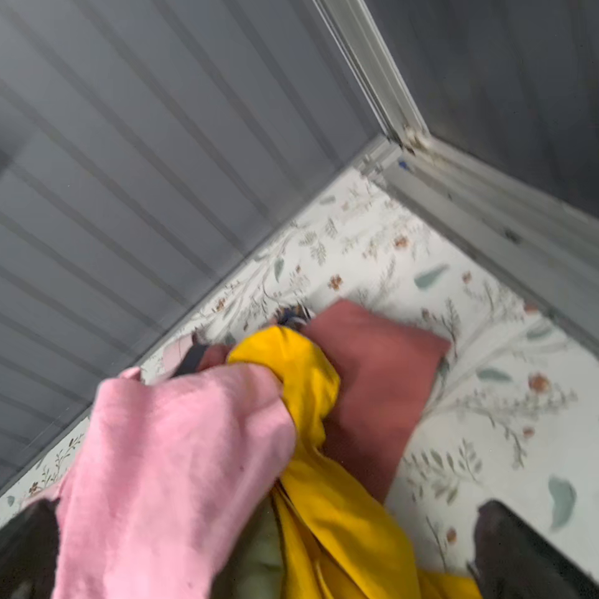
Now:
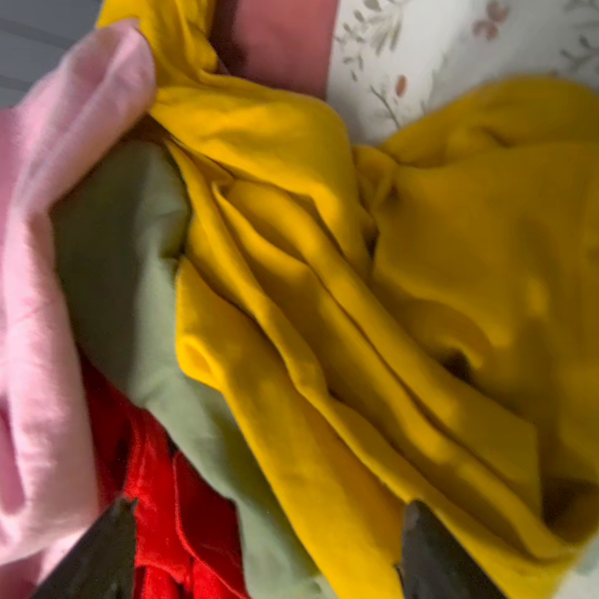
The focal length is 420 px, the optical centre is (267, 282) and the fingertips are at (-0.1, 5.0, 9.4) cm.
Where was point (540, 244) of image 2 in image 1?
out of view
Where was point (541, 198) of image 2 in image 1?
out of view
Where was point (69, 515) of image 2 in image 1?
out of view
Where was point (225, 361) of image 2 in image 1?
out of view
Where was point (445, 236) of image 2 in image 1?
out of view
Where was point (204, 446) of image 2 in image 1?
out of view
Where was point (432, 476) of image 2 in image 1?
out of view
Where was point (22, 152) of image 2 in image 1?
[151, 431]
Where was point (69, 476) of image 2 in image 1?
out of view
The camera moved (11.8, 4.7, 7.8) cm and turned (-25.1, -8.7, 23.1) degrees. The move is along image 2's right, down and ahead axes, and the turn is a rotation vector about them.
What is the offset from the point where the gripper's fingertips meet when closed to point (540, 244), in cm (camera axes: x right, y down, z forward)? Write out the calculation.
Match in image 1: out of view, so can't triangulate
Depth by eye ≈ 10.4 cm
Right of the camera = (x - centre x) · depth / focal length = (540 - 267) · 10.4 / 420 = 6.8 cm
Down from the camera = (y - centre y) · depth / focal length = (244 - 282) · 10.4 / 420 = -0.9 cm
Offset = (right, down, depth) - fingertips = (6.8, -0.9, 10.4) - (-0.1, 5.0, 9.4) = (6.9, -5.9, 1.0) cm
Between the fingers? no
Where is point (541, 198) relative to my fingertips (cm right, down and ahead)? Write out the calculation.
Match in image 1: out of view, so can't triangulate
Depth by eye ≈ 10.5 cm
Right of the camera = (x - centre x) · depth / focal length = (541 - 267) · 10.5 / 420 = 6.8 cm
Down from the camera = (y - centre y) · depth / focal length = (198 - 282) · 10.5 / 420 = -2.1 cm
Offset = (right, down, depth) - fingertips = (6.8, -2.1, 10.5) - (-0.1, 5.0, 9.4) = (6.9, -7.1, 1.1) cm
Between the fingers? no
